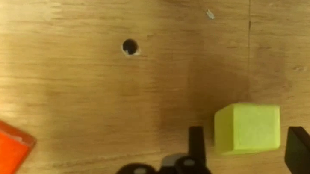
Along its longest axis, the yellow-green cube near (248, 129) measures 4 cm.
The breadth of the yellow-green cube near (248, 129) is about 3 cm.
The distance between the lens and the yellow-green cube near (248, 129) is 19 cm.
